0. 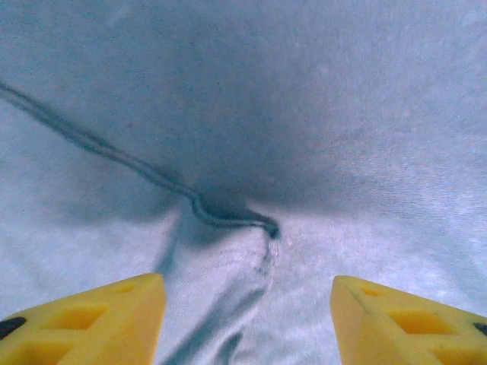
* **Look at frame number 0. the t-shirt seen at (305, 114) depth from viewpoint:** 12.1 centimeters
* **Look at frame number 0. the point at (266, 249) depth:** 13.0 centimeters
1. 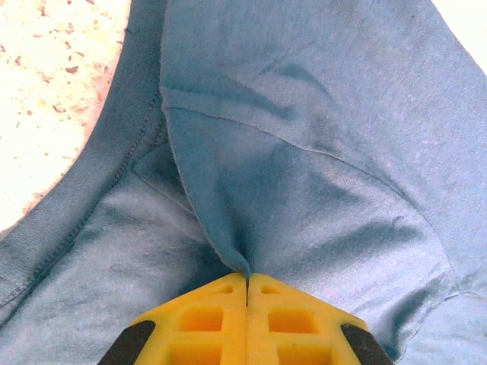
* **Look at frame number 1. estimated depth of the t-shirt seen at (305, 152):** 14.1 centimeters
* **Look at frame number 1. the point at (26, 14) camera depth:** 10.2 centimeters
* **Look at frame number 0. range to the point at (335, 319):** 9.0 centimeters
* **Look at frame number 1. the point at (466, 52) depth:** 15.7 centimeters
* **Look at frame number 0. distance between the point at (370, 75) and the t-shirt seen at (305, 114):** 3.0 centimeters
